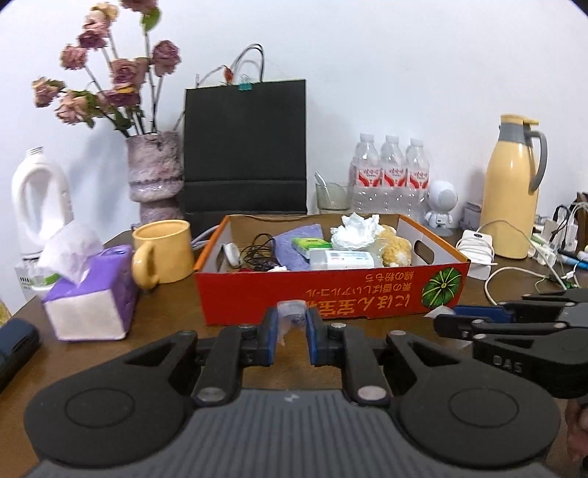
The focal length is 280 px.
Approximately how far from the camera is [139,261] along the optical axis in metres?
0.33

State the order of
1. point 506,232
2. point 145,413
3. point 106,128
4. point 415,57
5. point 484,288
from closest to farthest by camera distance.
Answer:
1. point 145,413
2. point 484,288
3. point 506,232
4. point 415,57
5. point 106,128

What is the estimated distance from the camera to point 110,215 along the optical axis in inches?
26.33

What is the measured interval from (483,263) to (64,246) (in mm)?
604

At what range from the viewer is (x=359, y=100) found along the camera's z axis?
0.57 meters

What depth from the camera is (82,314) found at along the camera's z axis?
0.23m

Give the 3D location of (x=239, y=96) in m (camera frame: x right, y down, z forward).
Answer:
(-0.105, -0.297, 0.479)

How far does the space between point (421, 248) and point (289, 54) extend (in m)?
0.51

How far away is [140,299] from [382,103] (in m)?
0.64

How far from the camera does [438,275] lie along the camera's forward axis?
29.2cm

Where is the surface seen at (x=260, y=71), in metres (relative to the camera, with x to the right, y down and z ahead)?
(-0.076, -0.406, 0.542)

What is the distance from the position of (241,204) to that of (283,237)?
0.437 feet

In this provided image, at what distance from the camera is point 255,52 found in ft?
1.71

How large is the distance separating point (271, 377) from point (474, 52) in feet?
2.88

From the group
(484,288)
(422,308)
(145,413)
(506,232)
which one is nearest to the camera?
(145,413)

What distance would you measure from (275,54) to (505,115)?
0.54 metres

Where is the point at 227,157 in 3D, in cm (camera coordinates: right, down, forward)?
(-13.0, -17.8, 51.6)

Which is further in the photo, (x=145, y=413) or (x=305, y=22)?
(x=305, y=22)

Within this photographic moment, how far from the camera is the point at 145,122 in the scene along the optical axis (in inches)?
18.95

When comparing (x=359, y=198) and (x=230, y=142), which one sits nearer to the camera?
(x=230, y=142)

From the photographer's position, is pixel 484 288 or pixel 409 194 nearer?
pixel 484 288

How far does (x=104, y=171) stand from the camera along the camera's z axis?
624mm

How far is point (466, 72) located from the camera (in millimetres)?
516
